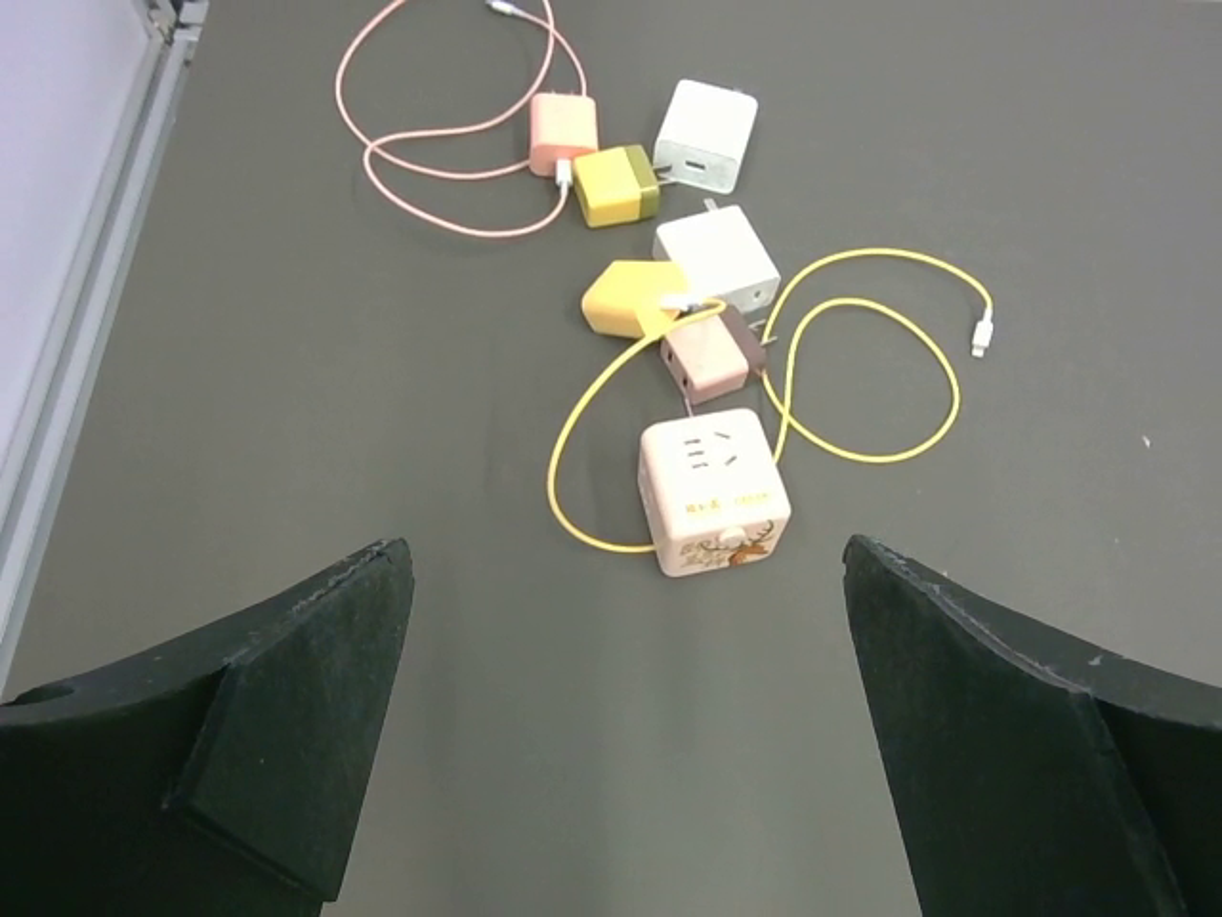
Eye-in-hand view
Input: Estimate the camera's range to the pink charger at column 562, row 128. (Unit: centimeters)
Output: approximately 45.4 cm
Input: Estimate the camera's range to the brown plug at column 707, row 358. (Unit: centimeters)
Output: approximately 39.4 cm
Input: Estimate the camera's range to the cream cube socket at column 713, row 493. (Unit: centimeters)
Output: approximately 32.4 cm
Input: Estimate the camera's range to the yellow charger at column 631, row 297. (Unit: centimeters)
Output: approximately 39.6 cm
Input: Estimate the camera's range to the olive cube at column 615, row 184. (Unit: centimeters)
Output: approximately 44.2 cm
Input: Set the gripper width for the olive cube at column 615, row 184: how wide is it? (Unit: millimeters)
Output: approximately 49 mm
